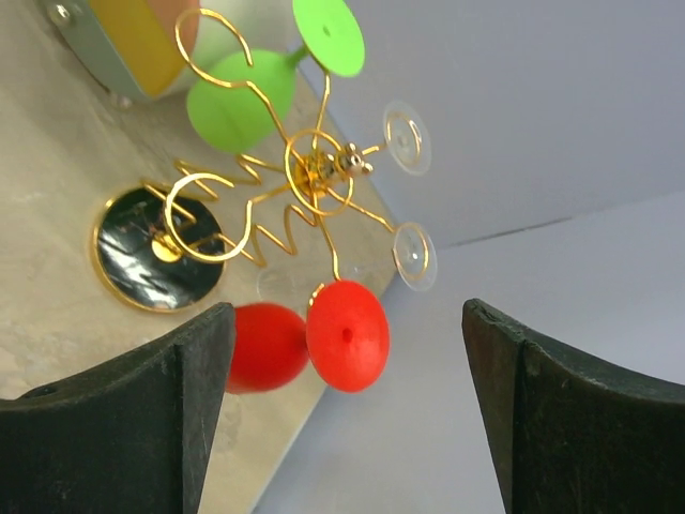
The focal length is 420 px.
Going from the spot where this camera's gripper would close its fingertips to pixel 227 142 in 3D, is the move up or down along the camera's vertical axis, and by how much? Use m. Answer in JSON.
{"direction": "up", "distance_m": 0.134}

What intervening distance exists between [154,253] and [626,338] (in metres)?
0.547

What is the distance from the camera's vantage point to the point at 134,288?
461 millimetres

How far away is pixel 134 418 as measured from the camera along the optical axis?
0.081 metres

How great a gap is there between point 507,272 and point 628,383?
25.59 inches

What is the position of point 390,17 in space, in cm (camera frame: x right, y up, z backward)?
(6.2, 37.5, -63.8)

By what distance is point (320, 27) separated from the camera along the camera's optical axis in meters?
0.319

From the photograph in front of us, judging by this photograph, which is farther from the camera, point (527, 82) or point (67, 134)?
point (527, 82)

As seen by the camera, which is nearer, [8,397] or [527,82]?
[8,397]

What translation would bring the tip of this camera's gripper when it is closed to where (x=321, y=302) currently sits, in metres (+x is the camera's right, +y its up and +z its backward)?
(-0.017, -0.010, -0.122)

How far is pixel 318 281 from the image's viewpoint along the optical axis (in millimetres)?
679

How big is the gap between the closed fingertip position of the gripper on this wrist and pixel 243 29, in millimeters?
372

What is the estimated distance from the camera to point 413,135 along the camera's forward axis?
15.16 inches

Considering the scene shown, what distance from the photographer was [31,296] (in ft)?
1.351

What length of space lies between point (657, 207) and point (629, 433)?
2.261 feet

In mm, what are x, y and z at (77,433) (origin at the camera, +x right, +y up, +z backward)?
(-42, -26, -64)

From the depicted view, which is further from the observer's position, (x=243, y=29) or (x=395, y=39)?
(x=395, y=39)

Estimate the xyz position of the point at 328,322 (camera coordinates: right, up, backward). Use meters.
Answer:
(-0.014, -0.039, -0.272)

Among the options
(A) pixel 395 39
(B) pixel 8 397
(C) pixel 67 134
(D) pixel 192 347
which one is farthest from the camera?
(A) pixel 395 39

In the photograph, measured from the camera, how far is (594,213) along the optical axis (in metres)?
0.681

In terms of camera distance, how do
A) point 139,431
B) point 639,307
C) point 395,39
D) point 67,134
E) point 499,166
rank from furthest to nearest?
point 499,166
point 395,39
point 639,307
point 67,134
point 139,431

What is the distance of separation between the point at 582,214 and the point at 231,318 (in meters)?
0.699

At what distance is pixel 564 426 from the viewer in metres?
0.080

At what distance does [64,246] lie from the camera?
438mm

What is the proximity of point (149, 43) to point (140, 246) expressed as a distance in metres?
0.211

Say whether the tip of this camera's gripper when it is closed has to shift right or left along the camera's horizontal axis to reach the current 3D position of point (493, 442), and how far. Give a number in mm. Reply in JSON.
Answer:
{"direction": "right", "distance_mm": 42}
